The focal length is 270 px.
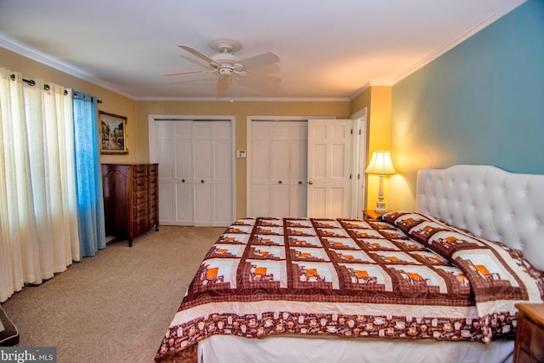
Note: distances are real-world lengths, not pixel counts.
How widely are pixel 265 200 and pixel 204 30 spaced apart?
3.10 m

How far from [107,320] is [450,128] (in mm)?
3284

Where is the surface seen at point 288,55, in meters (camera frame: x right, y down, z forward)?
(0.17, -1.26, 2.71)

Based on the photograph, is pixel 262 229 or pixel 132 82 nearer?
pixel 262 229

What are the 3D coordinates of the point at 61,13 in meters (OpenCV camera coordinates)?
(-1.54, -1.23, 1.99)

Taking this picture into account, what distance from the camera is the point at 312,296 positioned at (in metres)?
1.50

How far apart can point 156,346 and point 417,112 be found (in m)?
3.19

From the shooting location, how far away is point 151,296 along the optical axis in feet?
8.21

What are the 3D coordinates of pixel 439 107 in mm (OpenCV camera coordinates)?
(1572, -690, 2529)

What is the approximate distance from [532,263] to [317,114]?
11.6 feet

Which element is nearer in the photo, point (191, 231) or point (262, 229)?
point (262, 229)

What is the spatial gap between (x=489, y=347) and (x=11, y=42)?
14.0 feet

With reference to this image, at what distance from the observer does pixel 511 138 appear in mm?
1800

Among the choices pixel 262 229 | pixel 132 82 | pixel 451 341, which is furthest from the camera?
pixel 132 82

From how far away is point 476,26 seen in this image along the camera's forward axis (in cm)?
205

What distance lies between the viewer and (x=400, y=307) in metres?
1.47

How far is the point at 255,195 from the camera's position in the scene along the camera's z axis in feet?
15.9

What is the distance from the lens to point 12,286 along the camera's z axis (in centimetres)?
246

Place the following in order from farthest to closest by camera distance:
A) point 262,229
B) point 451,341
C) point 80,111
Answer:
point 80,111, point 262,229, point 451,341

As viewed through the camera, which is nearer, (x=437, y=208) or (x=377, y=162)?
(x=437, y=208)

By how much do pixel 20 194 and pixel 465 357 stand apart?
144 inches

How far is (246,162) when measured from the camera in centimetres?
474

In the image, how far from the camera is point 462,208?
214 cm
